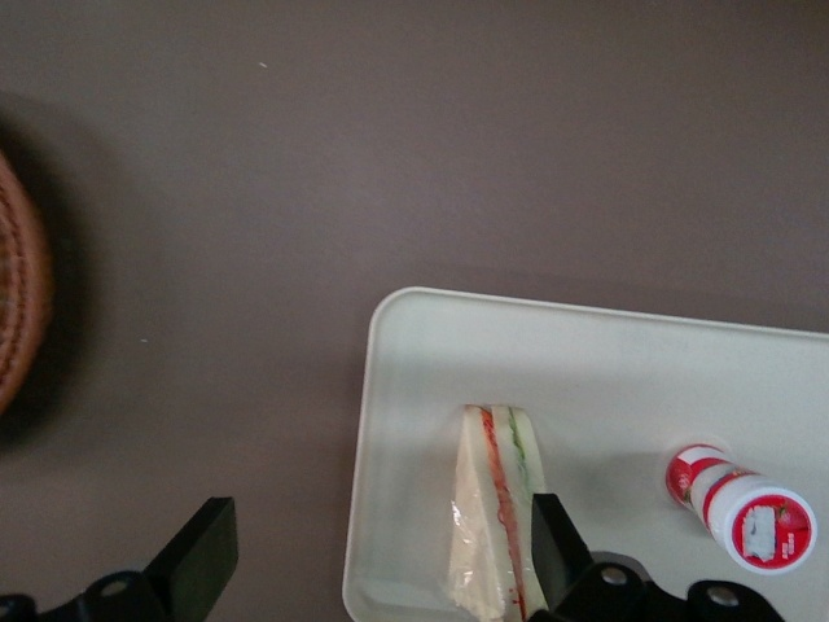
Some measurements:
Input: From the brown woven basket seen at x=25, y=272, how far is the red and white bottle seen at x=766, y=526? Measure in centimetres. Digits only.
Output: 47.9
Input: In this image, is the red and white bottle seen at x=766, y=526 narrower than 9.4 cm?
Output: yes
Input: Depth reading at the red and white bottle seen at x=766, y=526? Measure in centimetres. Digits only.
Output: 29.2
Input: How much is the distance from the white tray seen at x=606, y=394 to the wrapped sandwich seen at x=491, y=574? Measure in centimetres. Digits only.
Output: 15.3
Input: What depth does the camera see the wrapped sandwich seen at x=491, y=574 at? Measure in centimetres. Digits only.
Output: 30.5
